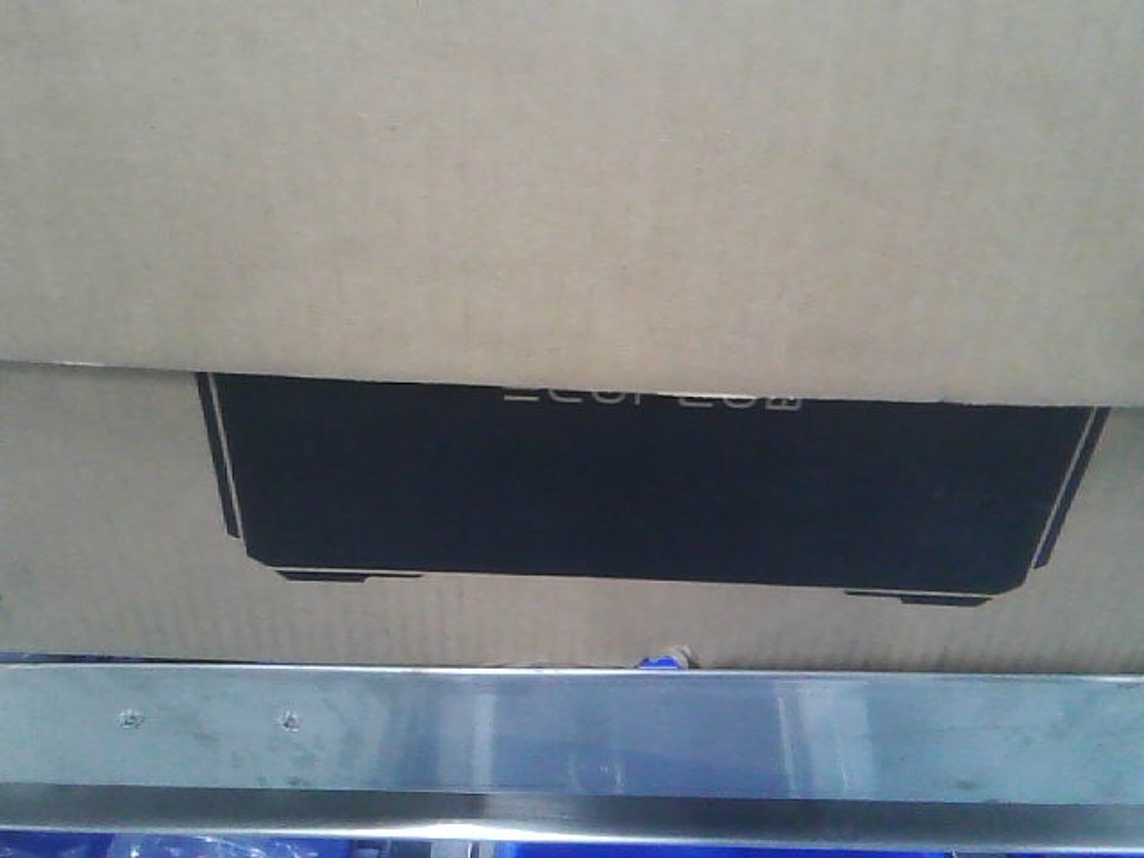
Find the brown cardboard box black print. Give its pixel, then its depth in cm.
(279, 383), 24.5 cm
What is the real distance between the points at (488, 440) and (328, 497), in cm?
5.3
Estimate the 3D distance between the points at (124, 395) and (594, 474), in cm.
13.5
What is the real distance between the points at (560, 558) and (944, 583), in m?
0.122
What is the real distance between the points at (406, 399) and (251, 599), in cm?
9.4
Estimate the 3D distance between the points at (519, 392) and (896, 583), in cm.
13.6
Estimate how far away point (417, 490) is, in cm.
26.3
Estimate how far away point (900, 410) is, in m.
0.249
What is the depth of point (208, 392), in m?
0.246
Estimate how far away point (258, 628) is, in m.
0.293
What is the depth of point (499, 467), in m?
0.260
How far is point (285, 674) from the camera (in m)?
0.303
